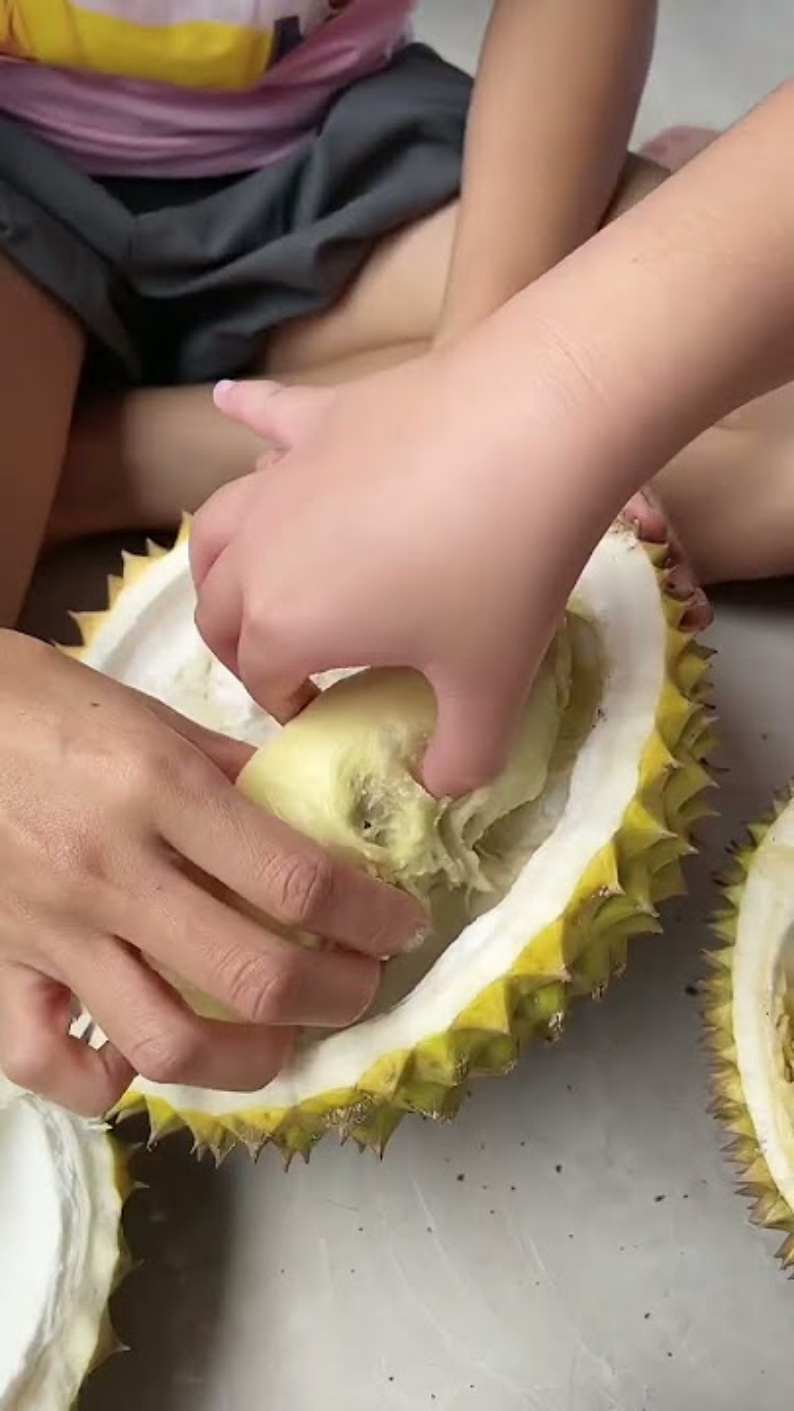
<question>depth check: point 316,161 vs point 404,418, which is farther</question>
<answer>Point 316,161</answer>
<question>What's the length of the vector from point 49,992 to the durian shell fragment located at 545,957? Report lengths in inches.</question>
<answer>About 5.6 in</answer>
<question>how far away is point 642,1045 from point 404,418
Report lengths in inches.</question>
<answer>About 11.1 in</answer>
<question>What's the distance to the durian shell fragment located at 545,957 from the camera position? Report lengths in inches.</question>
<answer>About 25.4 in</answer>
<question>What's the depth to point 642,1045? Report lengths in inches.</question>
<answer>About 31.1 in</answer>
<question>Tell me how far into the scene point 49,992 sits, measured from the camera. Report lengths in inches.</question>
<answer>About 26.2 in</answer>
